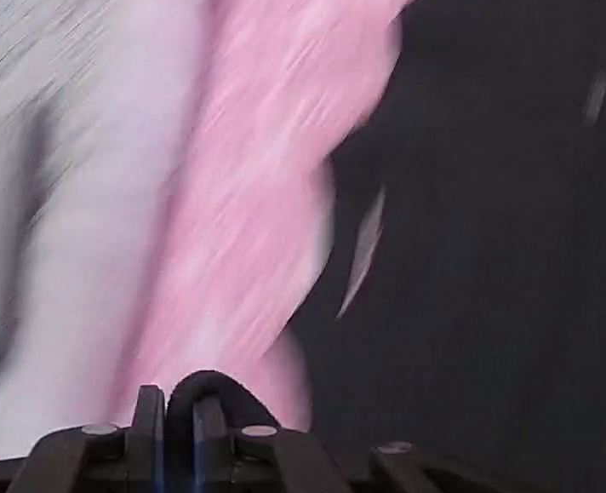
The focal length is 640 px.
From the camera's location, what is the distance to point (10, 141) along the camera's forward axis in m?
0.682

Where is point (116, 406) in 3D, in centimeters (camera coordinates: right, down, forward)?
(-17.0, 14.9, 55.8)

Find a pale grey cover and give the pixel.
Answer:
(107,46)

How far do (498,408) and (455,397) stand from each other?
1.11 inches

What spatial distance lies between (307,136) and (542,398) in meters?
0.309

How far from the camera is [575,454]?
0.277 meters

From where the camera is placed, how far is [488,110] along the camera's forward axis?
40.4 centimetres

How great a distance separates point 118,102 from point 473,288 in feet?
1.443

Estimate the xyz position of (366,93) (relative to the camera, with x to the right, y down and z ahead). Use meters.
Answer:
(0.054, -0.123, 0.505)

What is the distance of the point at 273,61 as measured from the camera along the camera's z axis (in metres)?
0.621

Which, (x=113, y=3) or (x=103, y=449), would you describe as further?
(x=113, y=3)

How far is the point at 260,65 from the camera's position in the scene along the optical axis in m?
0.634

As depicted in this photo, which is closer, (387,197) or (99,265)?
(387,197)

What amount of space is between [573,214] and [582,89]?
0.083 m

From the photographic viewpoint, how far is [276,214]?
522 mm

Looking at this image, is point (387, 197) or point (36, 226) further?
point (36, 226)

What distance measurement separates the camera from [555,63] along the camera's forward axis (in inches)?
14.87

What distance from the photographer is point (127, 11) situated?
2.229ft
